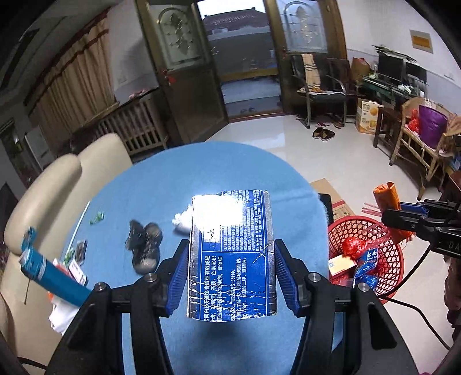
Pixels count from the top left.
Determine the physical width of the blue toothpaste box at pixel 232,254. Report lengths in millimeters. Approx. 53 mm
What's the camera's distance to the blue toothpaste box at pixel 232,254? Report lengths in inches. Approx. 4.1 in
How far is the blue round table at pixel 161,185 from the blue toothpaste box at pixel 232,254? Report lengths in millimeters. Approx. 521 mm
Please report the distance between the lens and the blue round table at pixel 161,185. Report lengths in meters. Approx. 0.565 m
